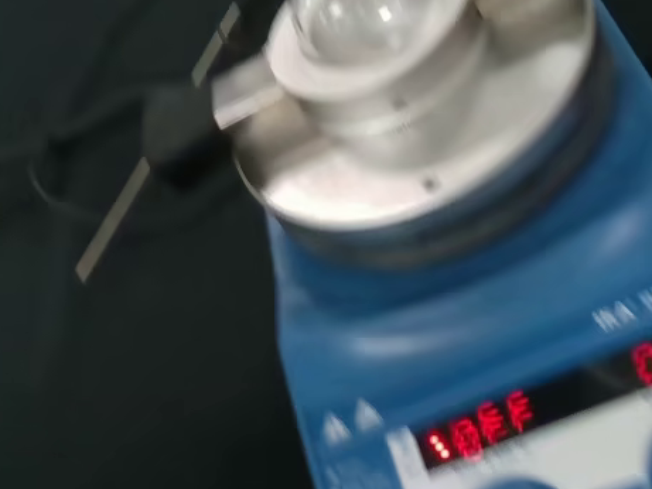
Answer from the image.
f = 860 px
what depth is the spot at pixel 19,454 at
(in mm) approx. 426 mm
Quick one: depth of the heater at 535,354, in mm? approx. 286 mm
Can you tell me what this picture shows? A blurry, tilted view of a blue lab device with a red digital display and a metal block on its round top plate holding clear glassware, set on a black surface.
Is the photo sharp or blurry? Blurry, with motion blur.
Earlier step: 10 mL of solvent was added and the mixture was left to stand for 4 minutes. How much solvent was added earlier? 10 mL of solvent was added.
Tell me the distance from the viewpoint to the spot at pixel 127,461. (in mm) approx. 393 mm
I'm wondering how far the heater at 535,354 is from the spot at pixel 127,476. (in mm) approx. 200 mm
